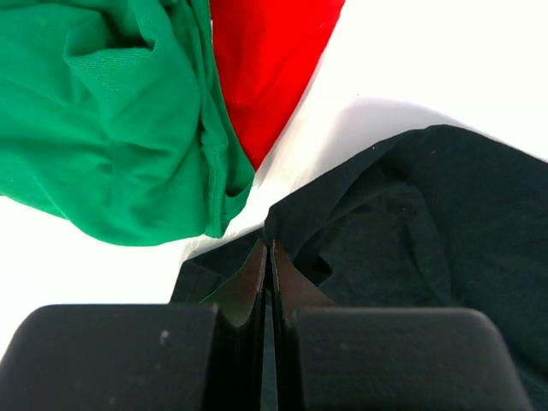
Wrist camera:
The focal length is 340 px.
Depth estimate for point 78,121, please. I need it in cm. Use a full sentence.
Looking through the camera, point 78,121 is about 19.7 cm away.

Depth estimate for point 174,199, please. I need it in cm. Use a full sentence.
Looking through the camera, point 174,199 is about 20.5 cm away.

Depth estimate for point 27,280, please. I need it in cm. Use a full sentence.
Looking through the camera, point 27,280 is about 28.9 cm away.

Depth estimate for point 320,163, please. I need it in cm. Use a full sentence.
Looking through the camera, point 320,163 is about 25.3 cm away.

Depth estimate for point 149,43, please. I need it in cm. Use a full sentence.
Looking through the camera, point 149,43 is about 13.3 cm away.

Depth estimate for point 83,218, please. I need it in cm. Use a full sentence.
Looking through the camera, point 83,218 is about 21.3 cm away.

